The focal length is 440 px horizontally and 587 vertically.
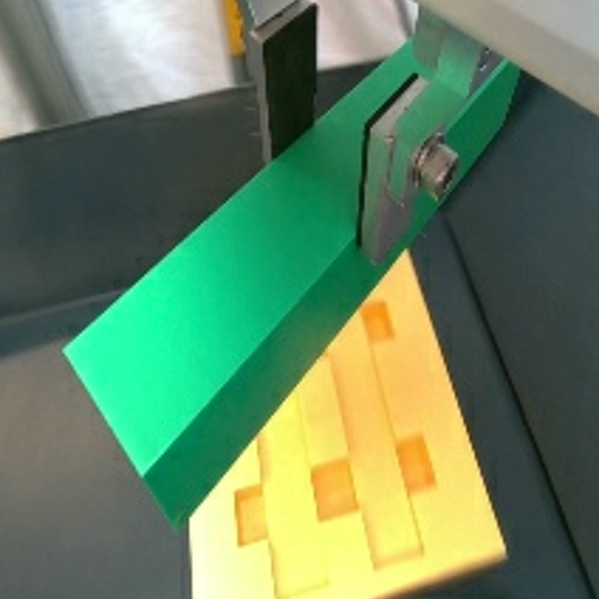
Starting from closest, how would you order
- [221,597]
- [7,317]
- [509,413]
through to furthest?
1. [221,597]
2. [509,413]
3. [7,317]

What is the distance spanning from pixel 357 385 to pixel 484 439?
131 millimetres

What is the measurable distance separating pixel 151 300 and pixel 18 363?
0.425 metres

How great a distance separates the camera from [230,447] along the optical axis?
0.141 metres

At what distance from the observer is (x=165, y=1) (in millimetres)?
468

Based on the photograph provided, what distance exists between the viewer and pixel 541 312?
41.4 centimetres

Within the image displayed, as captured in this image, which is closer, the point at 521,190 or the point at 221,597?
the point at 221,597

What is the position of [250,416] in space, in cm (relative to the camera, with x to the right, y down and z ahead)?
(-1.6, 2.8, 14.3)

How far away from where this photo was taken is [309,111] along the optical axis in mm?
167

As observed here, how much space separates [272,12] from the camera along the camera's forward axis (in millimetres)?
139

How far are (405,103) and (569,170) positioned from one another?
0.373 m

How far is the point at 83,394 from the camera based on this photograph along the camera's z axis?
1.490 feet

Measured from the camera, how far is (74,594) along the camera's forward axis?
378 mm

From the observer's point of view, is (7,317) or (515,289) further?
(7,317)

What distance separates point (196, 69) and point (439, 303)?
34.7 centimetres

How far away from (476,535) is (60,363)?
1.371 ft

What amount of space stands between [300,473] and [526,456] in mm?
213

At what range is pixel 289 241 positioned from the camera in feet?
0.482

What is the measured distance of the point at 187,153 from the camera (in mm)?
434

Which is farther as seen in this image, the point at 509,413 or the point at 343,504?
the point at 509,413

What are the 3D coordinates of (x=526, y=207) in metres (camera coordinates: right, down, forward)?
(0.232, -0.070, 0.440)

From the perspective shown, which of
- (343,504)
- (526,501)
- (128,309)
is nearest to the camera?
(128,309)

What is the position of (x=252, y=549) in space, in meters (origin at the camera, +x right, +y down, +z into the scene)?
(-0.035, 0.141, 0.335)
